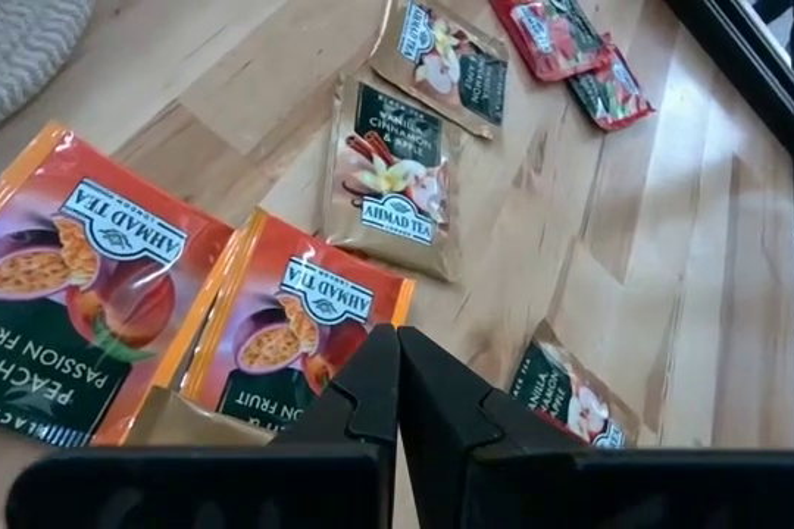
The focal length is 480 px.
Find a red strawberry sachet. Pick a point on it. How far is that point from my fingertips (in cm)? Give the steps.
Where the fingertips would meet: at (403, 351), depth ~ 11.0 cm
Red strawberry sachet: at (606, 87), depth ~ 29.8 cm
Ahead = object depth - fingertip depth = 29.8 - 11.0 = 18.8 cm
Right of the fingertips ~ 14.6 cm
Down from the fingertips ~ -13.3 cm
Total distance = sqrt(ahead**2 + right**2 + down**2) = sqrt(18.8**2 + 14.6**2 + (-13.3)**2) = 27.3 cm
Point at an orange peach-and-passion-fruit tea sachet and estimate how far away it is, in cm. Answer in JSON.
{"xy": [37, 324], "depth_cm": 11.9}
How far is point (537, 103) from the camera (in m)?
0.265
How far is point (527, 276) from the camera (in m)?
0.221
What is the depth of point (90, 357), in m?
0.123
